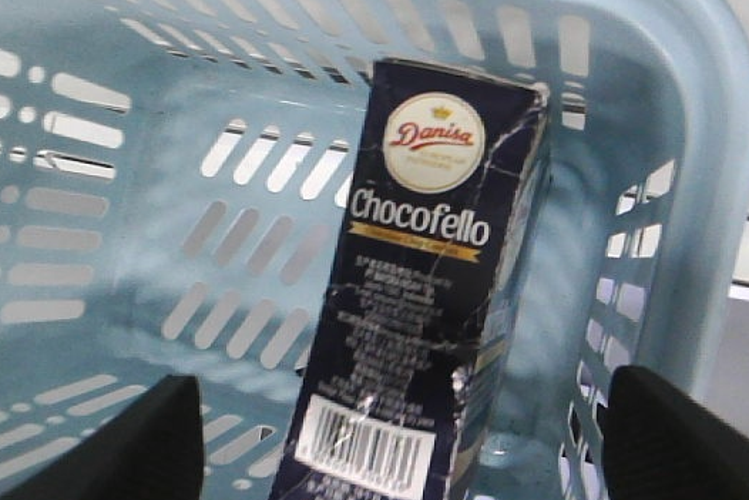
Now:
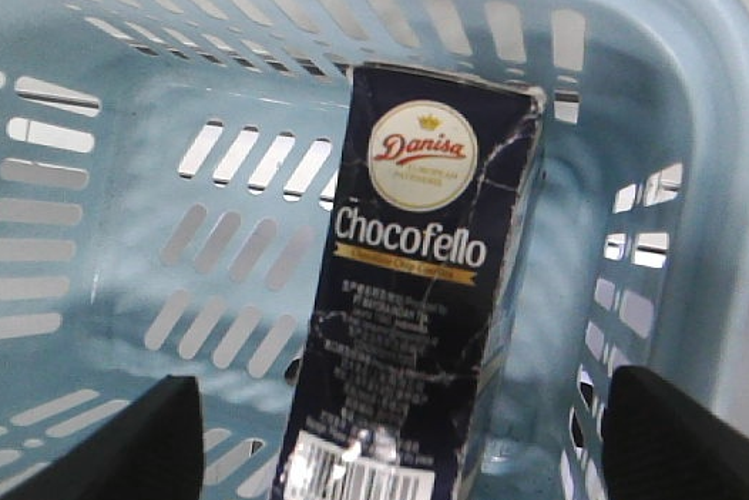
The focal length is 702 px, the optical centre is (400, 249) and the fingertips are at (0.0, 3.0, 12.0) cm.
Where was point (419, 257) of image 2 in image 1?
[428, 235]
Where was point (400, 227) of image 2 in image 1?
[411, 207]
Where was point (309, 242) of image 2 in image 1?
[323, 239]
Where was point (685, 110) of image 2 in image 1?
[679, 113]
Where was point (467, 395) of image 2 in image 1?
[467, 364]
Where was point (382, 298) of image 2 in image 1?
[392, 272]
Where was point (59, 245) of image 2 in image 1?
[85, 235]
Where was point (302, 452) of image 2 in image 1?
[313, 413]
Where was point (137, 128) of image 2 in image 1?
[163, 127]
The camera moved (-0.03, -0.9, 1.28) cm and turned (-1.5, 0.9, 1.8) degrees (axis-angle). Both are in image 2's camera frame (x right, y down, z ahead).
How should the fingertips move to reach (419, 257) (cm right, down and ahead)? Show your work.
In image 1: (428, 235)
Lens distortion: small
With the camera's turn undone = (428, 235) rotated by (1.5, -0.9, -1.8) degrees = (416, 216)
Parallax in y = 216 - 257 = -41 px
Pixels from centre = 216 - 249 = -33 px
Depth = (focal length × move down - pixels from centre × move ahead) / parallax = (702 × (-0.9) - (-33) × 1.28) / (-41) = (-631.8 - (-42.24)) / (-41) = -589.56 / (-41) = 14.4 cm
Right of the camera = (x - centre x) × depth / focal length = (419 - 400) × 14.4 / 702 = 0.4 cm
Down from the camera = (y - centre y) × depth / focal length = (257 - 249) × 14.4 / 702 = 0.2 cm
Offset = (right, down, depth) - fingertips = (0.4, 0.2, 14.4) - (0.0, 3.0, 12.0) = (0.4, -2.8, 2.4) cm
Would the fingertips close on that exact spot? no
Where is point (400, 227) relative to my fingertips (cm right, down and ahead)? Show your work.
In image 1: (411, 207)
Lens distortion: small
With the camera's turn undone = (411, 207) rotated by (1.5, -0.9, -1.8) degrees = (398, 188)
Parallax in y = 188 - 227 = -39 px
Pixels from centre = 188 - 249 = -61 px
Depth = (focal length × move down - pixels from centre × move ahead) / parallax = (702 × (-0.9) - (-61) × 1.28) / (-39) = (-631.8 - (-78.08)) / (-39) = -553.72 / (-39) = 14.2 cm
Right of the camera = (x - centre x) × depth / focal length = (400 - 400) × 14.2 / 702 = 0.0 cm
Down from the camera = (y - centre y) × depth / focal length = (227 - 249) × 14.2 / 702 = -0.4 cm
Offset = (right, down, depth) - fingertips = (0.0, -0.4, 14.2) - (0.0, 3.0, 12.0) = (0.0, -3.4, 2.2) cm
Would the fingertips close on that exact spot? no
